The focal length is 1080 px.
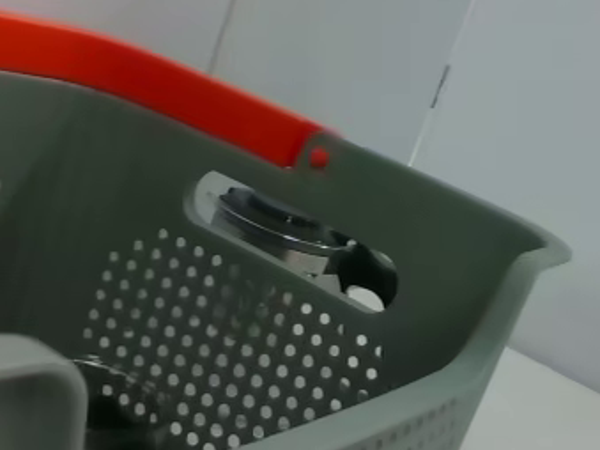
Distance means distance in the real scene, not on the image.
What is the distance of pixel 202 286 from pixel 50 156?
9.0 centimetres

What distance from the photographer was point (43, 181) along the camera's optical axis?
492 millimetres

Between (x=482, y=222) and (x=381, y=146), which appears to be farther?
(x=381, y=146)

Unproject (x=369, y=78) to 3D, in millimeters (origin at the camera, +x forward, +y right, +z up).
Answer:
(838, 54, 114)

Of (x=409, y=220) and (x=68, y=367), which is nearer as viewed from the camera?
(x=68, y=367)

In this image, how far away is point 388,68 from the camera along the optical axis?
2.820 ft

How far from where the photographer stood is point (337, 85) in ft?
2.617

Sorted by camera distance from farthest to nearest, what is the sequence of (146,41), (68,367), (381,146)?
(381,146), (146,41), (68,367)

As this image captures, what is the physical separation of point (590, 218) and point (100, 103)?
0.540m

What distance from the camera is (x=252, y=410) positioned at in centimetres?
47.2

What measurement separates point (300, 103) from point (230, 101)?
28.7 centimetres

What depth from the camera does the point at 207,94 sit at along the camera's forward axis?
48.1 cm

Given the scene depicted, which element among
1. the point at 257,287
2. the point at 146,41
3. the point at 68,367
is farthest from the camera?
the point at 146,41

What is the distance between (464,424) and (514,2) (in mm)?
631

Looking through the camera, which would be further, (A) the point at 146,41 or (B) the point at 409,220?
(A) the point at 146,41

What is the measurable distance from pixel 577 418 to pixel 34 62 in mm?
522

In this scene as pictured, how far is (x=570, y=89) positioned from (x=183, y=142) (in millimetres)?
520

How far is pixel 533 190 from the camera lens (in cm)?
93.4

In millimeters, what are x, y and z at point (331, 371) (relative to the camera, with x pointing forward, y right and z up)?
(454, 13, -62)

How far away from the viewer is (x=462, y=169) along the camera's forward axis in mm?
965

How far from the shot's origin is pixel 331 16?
74.9 centimetres

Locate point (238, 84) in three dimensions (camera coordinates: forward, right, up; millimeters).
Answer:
(680, -39, 89)

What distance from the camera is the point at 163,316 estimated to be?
1.619 ft
